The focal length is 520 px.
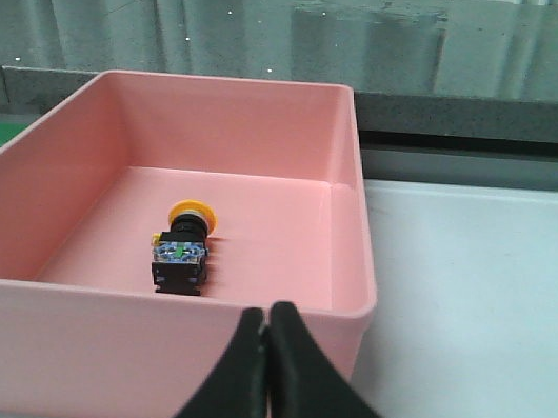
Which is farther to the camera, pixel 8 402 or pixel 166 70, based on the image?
pixel 166 70

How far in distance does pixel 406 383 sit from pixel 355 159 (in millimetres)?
151

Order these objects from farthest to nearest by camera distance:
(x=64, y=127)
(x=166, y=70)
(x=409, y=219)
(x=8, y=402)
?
(x=166, y=70), (x=409, y=219), (x=64, y=127), (x=8, y=402)

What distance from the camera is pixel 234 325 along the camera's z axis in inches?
9.16

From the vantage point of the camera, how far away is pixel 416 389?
12.57 inches

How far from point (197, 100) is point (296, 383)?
0.447 meters

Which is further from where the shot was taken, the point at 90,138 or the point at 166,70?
the point at 166,70

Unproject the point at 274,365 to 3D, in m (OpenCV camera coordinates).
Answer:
(-0.001, 0.027, 0.091)

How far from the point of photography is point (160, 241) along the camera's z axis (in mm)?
378

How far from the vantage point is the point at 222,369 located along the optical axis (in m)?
0.086

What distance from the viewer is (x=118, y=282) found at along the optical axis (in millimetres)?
382

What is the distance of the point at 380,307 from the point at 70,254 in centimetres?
24.3

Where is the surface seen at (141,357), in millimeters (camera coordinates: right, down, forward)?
(-65, 70, 247)

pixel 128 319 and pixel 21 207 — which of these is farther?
pixel 21 207

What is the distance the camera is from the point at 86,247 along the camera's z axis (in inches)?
16.34

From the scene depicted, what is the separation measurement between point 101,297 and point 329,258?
0.228 meters

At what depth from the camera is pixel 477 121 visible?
508mm

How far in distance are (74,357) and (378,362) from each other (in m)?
0.185

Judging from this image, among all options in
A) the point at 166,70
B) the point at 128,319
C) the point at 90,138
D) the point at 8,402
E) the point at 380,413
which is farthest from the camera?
the point at 166,70

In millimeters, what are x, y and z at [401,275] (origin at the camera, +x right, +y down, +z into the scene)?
(97, 53, 416)

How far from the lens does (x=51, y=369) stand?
0.257 metres

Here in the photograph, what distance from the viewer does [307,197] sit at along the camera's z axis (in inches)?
19.89

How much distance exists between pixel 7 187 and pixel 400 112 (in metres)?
0.350
